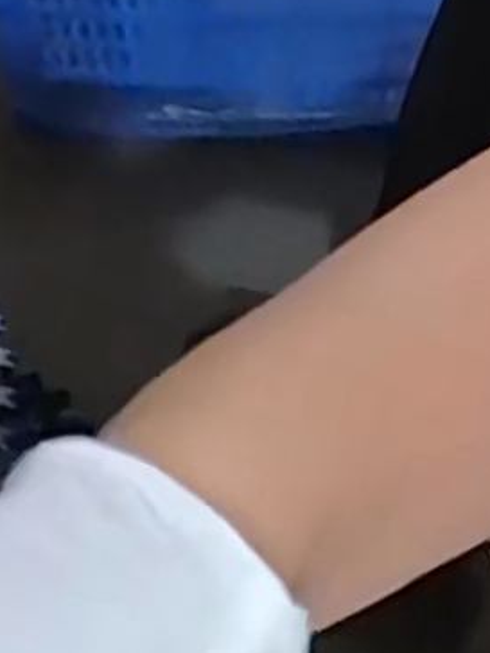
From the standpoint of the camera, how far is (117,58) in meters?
0.86

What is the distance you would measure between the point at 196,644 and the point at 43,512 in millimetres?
27

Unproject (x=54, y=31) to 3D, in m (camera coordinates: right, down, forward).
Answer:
(-0.158, -0.244, 0.843)

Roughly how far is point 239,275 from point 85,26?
25.2 cm

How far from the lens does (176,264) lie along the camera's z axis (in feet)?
3.01

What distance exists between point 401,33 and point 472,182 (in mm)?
575

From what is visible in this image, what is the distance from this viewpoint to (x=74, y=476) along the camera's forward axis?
0.15 metres

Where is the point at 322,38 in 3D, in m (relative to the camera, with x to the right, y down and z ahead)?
(0.062, -0.229, 0.816)

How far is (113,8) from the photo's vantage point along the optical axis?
815 mm

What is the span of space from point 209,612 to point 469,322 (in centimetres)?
12.8

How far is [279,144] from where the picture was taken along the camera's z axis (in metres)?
0.94

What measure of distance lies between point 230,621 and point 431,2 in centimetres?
72.3

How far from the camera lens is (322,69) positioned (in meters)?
0.85

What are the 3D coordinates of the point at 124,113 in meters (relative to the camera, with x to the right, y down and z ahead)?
(-0.107, -0.188, 0.913)

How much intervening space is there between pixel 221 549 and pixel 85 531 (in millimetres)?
18

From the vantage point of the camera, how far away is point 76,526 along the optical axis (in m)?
0.14

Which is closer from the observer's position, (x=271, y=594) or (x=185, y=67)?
(x=271, y=594)

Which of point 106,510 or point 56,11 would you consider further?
point 56,11

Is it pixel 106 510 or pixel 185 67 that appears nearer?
pixel 106 510

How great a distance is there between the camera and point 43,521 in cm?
14.5

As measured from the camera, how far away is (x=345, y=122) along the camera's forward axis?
35.56 inches
